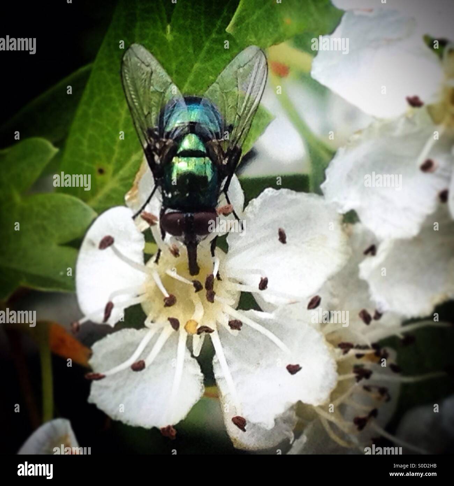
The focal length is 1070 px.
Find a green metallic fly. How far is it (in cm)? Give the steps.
Position in the image: (191, 137)
Endpoints: (189, 271), (242, 51)
Span in the image = √((242 - 189)² + (271 - 51)²) = 226 px
True span ≈ 1.2 cm
Distance = focal length × true span / span in the image = 1070 × 1.2 / 226 = 5.7 cm
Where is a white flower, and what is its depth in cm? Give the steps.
Position in the image: (196, 311)
Endpoints: (93, 352), (344, 263)
Span in the image = √((344 - 93)² + (352 - 263)²) = 266 px
True span ≈ 1.5 cm
Distance = focal length × true span / span in the image = 1070 × 1.5 / 266 = 6.0 cm
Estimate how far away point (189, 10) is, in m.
0.060
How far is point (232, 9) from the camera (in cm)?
5.9
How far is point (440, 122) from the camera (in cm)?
5.5
